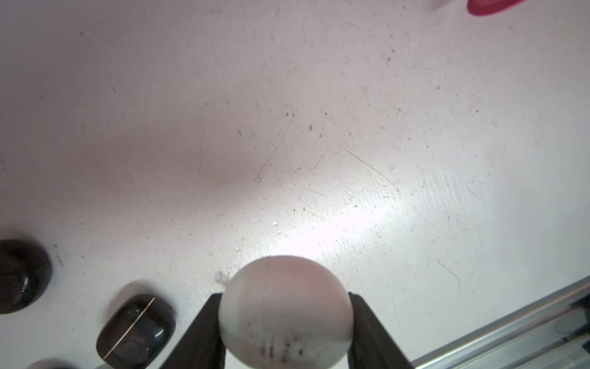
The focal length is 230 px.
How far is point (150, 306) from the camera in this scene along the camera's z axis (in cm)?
16.9

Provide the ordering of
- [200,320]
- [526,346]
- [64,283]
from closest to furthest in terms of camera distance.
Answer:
[200,320]
[64,283]
[526,346]

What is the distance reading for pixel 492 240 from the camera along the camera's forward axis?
0.672 ft

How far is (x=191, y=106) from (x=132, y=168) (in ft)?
0.204

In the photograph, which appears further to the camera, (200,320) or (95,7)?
(95,7)

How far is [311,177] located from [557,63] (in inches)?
8.27

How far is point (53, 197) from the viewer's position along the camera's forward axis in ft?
0.535

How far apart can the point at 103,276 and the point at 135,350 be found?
5.9cm

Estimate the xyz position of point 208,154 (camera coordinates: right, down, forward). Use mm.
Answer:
(-66, -22, 169)

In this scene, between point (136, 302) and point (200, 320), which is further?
point (136, 302)

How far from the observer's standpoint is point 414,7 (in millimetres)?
167

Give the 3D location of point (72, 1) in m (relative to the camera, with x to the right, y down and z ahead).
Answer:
(-0.149, -0.114, 0.144)

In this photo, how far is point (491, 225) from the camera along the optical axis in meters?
0.202

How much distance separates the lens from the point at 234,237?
18.1cm

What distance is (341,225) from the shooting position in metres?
0.189

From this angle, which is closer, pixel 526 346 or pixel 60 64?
pixel 60 64

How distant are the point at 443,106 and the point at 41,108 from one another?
0.295 metres

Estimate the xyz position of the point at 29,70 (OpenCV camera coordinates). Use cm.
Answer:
(-18.3, -7.3, 14.8)

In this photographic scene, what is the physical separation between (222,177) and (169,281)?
3.59 inches

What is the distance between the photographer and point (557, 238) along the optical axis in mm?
211

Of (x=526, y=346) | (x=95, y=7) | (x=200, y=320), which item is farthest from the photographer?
(x=526, y=346)

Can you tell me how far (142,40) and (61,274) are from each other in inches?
7.00

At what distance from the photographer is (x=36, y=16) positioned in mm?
143
